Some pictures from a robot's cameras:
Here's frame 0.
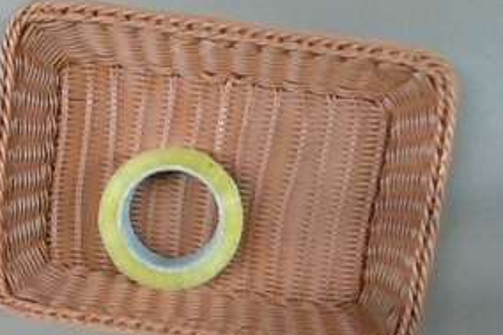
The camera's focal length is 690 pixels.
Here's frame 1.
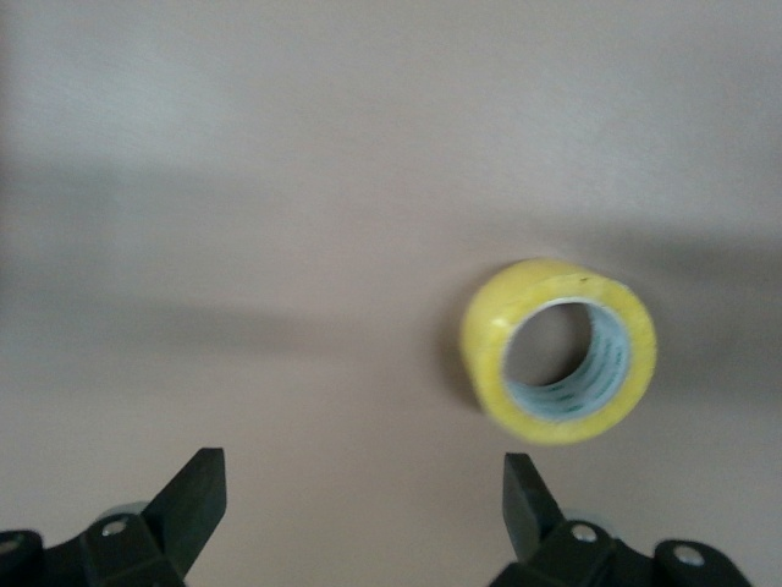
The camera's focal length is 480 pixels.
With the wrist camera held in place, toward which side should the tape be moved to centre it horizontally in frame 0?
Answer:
right
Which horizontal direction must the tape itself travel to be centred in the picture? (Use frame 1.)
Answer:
left
